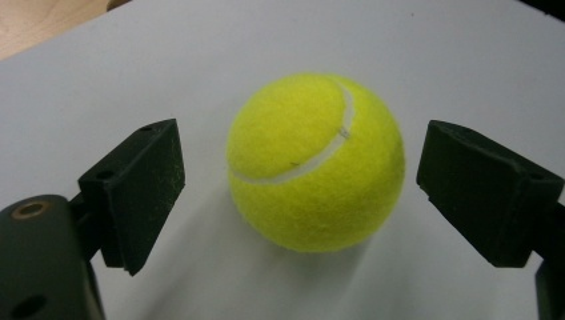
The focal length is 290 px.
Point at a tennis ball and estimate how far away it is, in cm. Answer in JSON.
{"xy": [316, 151], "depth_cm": 8.1}
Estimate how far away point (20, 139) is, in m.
0.13
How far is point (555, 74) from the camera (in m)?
0.23
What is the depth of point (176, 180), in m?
0.10
